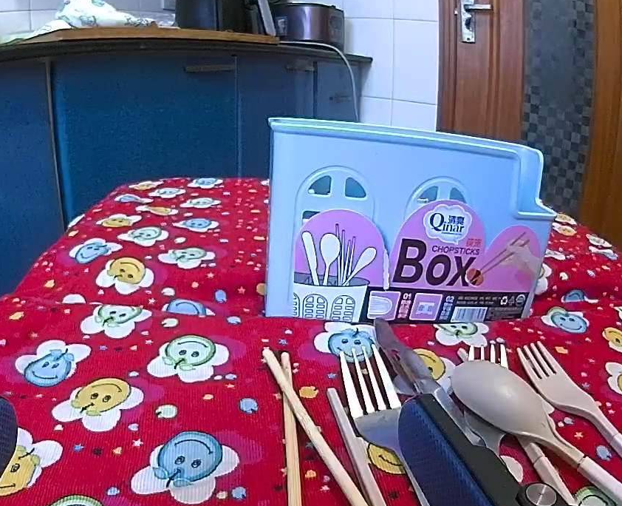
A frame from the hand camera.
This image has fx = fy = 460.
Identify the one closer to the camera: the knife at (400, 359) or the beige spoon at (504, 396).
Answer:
The beige spoon.
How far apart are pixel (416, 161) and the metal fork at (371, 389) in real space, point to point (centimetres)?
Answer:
12.1 centimetres.
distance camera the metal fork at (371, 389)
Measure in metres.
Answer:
0.211 metres.
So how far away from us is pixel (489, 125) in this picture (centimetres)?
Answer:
142.5 centimetres.
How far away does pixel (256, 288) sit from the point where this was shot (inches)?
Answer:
12.7 inches.
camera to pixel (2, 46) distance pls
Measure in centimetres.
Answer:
45.9 centimetres.
